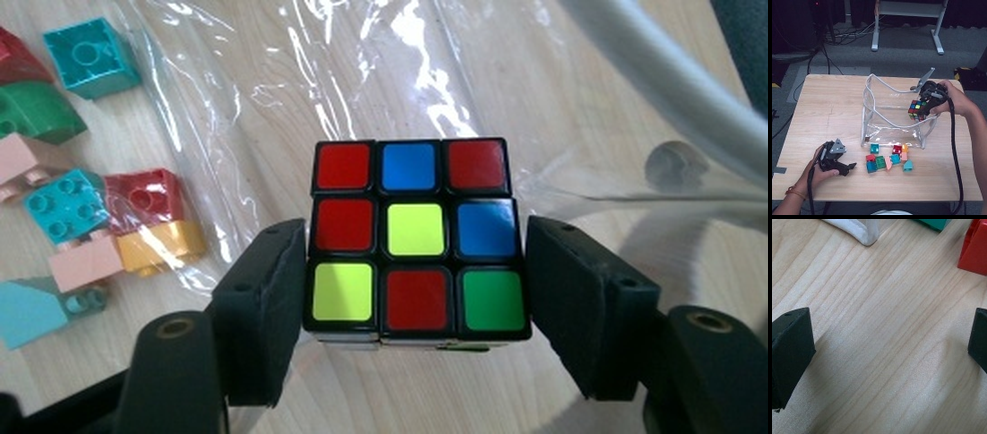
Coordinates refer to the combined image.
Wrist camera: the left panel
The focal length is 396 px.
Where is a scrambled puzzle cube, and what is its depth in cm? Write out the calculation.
Location: (417, 232)
Endpoints: (310, 243), (520, 243)
Span in pixels = 520 - 310 = 210 px
Actual span ≈ 5.4 cm
Depth = focal length × actual span / span in pixels = 396 × 5.4 / 210 = 10.2 cm
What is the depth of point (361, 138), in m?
0.26
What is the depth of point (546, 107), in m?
0.28
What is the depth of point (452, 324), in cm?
9.0
